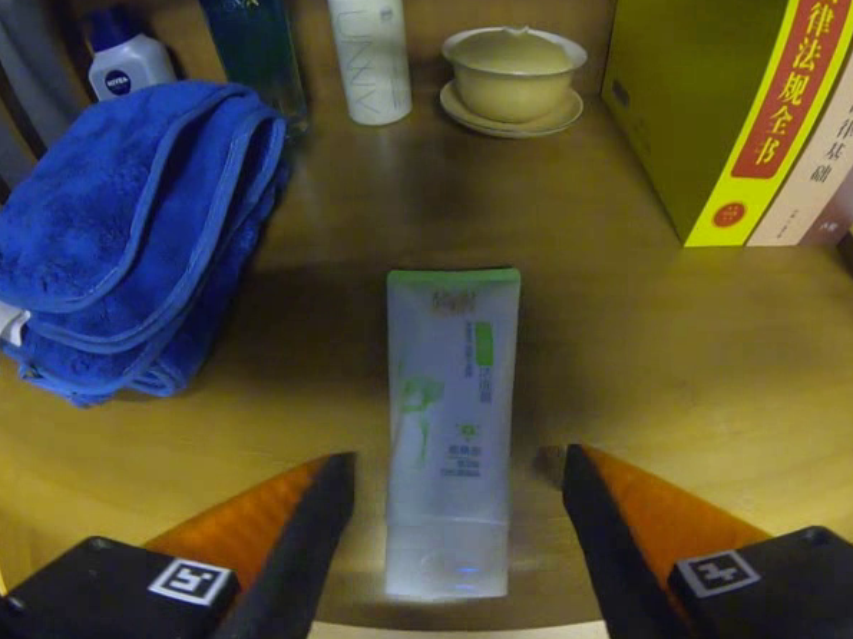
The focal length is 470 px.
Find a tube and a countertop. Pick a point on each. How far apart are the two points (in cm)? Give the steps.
Tube: at (453, 420), depth ≈ 15.2 cm
Countertop: at (704, 347), depth ≈ 18.5 cm
Offset in the image plane ≈ 11.2 cm
Depth offset = 18.5 − 15.2 = 3.3 cm
Straight-line distance = √(offset in the image plane² + depth offset²) = √(11.2² + 3.3²) = 11.7 cm
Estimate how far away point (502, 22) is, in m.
0.269
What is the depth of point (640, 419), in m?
0.165
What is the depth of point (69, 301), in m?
0.140
